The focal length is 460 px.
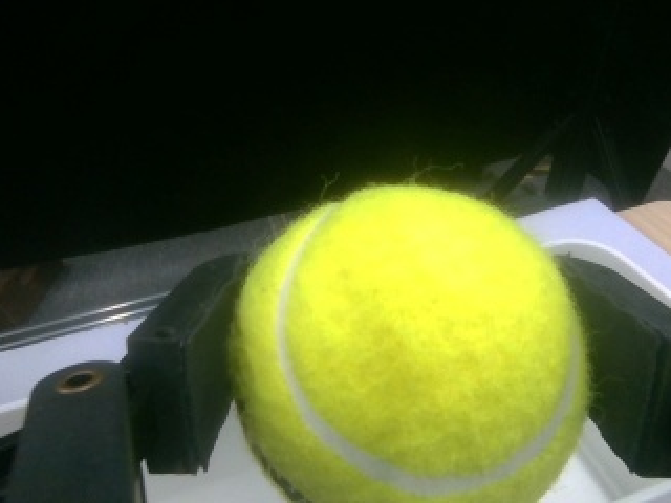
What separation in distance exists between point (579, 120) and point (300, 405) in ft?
4.549

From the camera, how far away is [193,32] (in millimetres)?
800

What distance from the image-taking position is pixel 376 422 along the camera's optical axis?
0.222 ft

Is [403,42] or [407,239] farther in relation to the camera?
[403,42]

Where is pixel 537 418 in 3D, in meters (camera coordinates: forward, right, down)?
(0.070, 0.032, 0.026)

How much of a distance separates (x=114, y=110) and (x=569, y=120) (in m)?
1.102

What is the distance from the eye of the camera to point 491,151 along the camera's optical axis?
121.7cm

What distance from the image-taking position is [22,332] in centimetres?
112.8

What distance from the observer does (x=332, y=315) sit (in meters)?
0.071

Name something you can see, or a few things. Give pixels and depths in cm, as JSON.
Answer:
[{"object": "yellow tennis ball", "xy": [412, 346], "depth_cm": 6.7}]

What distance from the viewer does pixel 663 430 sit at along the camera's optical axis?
0.068 metres

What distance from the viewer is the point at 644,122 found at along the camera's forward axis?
1117 millimetres

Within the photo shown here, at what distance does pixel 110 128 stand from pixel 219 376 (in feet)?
3.074

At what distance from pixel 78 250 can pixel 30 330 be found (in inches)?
9.90

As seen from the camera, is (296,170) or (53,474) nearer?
(53,474)

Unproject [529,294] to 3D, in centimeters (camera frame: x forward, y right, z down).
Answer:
(7.4, 3.2, 0.7)

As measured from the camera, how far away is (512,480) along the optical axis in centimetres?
6.9
